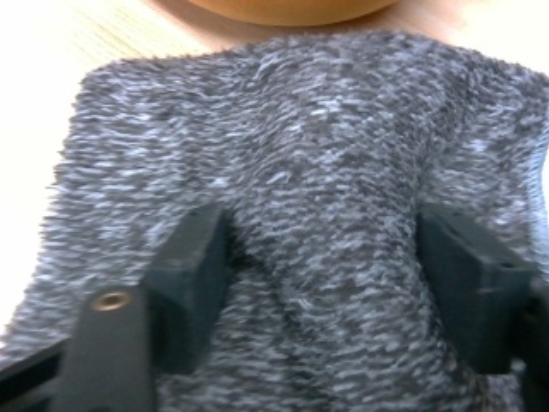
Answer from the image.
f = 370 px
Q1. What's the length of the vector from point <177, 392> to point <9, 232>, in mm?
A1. roughly 79 millimeters

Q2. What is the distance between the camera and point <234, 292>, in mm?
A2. roughly 92 millimeters

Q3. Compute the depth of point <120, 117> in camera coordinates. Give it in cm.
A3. roughly 12.1 centimeters

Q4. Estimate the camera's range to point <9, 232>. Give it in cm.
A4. roughly 12.0 centimeters

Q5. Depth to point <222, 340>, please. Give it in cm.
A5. roughly 8.7 centimeters

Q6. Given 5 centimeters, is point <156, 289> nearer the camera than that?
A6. no

